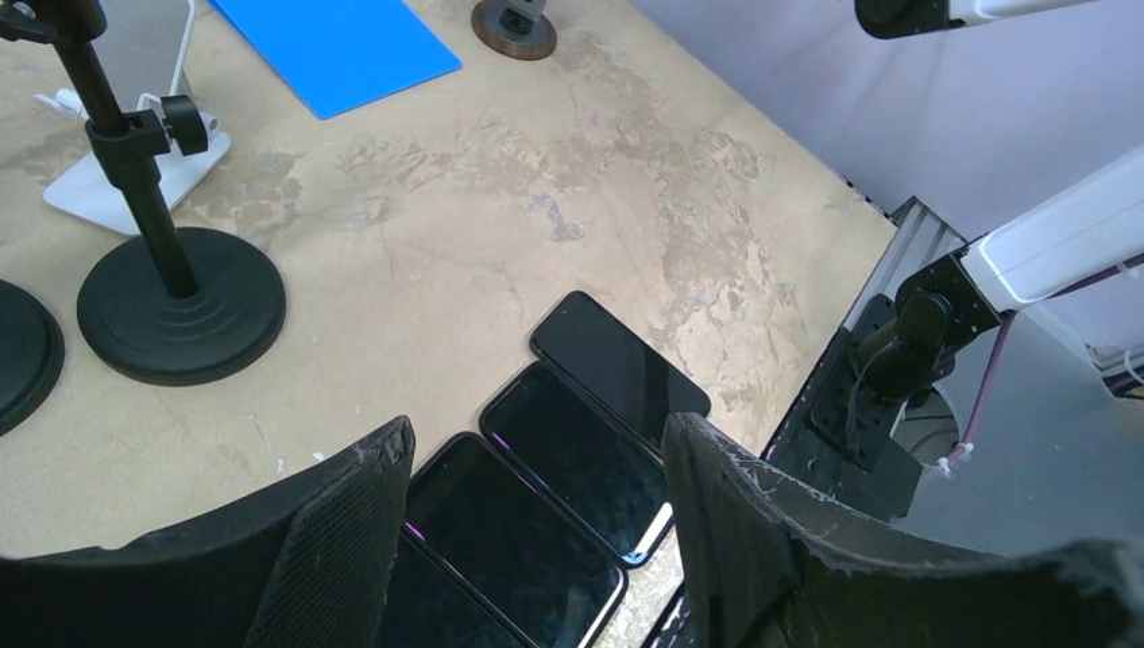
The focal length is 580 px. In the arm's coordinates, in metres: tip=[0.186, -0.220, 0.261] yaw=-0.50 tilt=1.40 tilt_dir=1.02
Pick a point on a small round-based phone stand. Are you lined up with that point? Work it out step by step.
Small round-based phone stand: at (30, 330)
Spot straight below the gripper: (441, 578)
Gap right in the picture ≈ -0.248 m
Gap up in the picture ≈ 0.115 m
Picture right, in the arm's axes = (cos(yaw), sin(yaw)) = (cos(-0.50), sin(-0.50)) = (0.878, -0.479)
Picture up, in the arm's axes = (-sin(yaw), cos(yaw)) = (0.479, 0.878)
Move = gap right × picture right + gap up × picture up = -0.248 × (0.878, -0.479) + 0.115 × (0.479, 0.878) = (-0.163, 0.220) m
New position = tip + move = (0.186, -0.220) + (-0.163, 0.220) = (0.023, 0.000) m
Distance to move = √((-0.163)² + 0.220²) = 0.274 m
Lined up (within 0.02 m)? 0.274 ≥ 0.02, so no
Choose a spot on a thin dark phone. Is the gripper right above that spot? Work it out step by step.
Thin dark phone: at (431, 617)
Spot straight below the gripper: (441, 578)
Gap right in the picture ≈ -0.003 m
Gap up in the picture ≈ -0.021 m
Picture right, in the arm's axes = (cos(yaw), sin(yaw)) = (cos(-0.50), sin(-0.50)) = (0.878, -0.479)
Picture up, in the arm's axes = (-sin(yaw), cos(yaw)) = (0.479, 0.878)
Move = gap right × picture right + gap up × picture up = -0.003 × (0.878, -0.479) + (-0.021) × (0.479, 0.878) = (-0.013, -0.017) m
New position = tip + move = (0.186, -0.220) + (-0.013, -0.017) = (0.173, -0.237) m
Distance to move = √((-0.013)² + (-0.017)²) = 0.021 m
Lined up (within 0.02 m)? 0.021 ≥ 0.02, so no
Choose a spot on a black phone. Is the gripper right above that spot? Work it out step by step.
Black phone: at (582, 338)
Spot straight below the gripper: (441, 578)
Gap right in the picture ≈ 0.087 m
Gap up in the picture ≈ 0.179 m
Picture right, in the arm's axes = (cos(yaw), sin(yaw)) = (cos(-0.50), sin(-0.50)) = (0.878, -0.479)
Picture up, in the arm's axes = (-sin(yaw), cos(yaw)) = (0.479, 0.878)
Move = gap right × picture right + gap up × picture up = 0.087 × (0.878, -0.479) + 0.179 × (0.479, 0.878) = (0.162, 0.115) m
New position = tip + move = (0.186, -0.220) + (0.162, 0.115) = (0.348, -0.105) m
Distance to move = √(0.162² + 0.115²) = 0.199 m
Lined up (within 0.02 m)? 0.199 ≥ 0.02, so no
